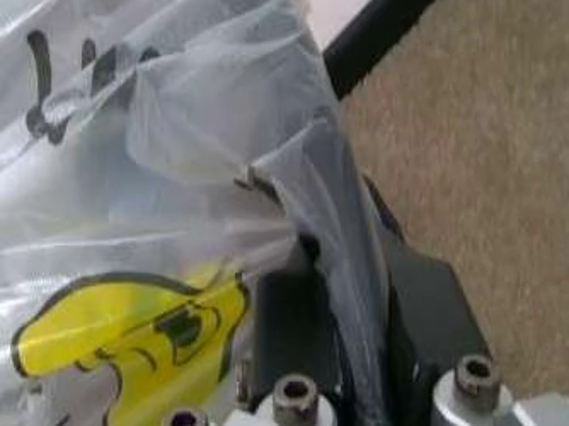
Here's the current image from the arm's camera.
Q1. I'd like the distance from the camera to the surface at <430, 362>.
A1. It's 9.2 cm away.

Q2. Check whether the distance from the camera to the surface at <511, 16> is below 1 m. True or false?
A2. true

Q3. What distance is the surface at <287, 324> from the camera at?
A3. The camera is 10.1 cm from the surface at <287, 324>.

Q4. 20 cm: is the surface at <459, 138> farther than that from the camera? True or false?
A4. true

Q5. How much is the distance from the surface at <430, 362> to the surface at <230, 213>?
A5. approx 5.3 cm

